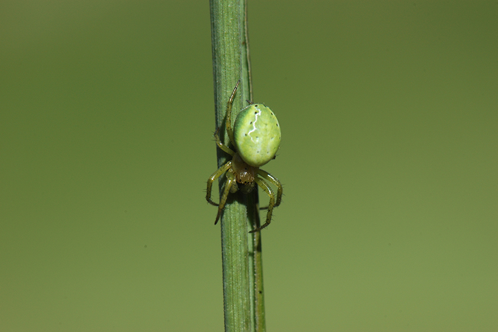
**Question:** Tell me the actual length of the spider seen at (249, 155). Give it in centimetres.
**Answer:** 1.2 centimeters

